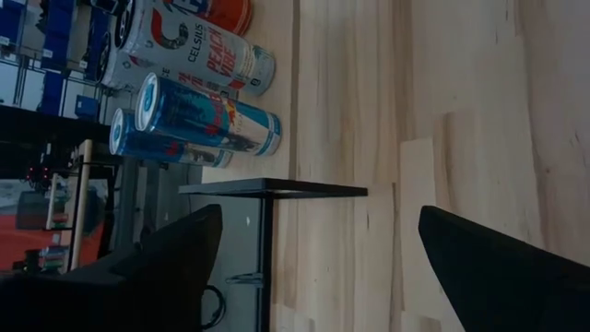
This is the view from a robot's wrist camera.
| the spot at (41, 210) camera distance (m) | 2.964 |
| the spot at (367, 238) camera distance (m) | 0.399 |
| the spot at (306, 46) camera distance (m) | 0.537 |
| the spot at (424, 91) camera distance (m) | 0.366 |
